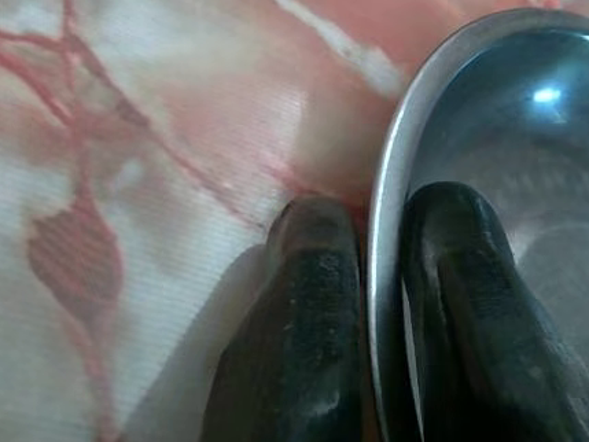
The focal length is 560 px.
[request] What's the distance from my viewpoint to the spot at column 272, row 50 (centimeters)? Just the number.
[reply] 14
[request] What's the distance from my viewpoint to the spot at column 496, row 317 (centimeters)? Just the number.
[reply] 6
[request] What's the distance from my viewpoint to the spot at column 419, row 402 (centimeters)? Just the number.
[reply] 7
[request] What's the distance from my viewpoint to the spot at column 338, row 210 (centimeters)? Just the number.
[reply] 10
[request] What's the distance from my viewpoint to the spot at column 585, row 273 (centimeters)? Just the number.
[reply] 15
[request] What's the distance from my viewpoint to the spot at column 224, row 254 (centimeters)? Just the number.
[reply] 11
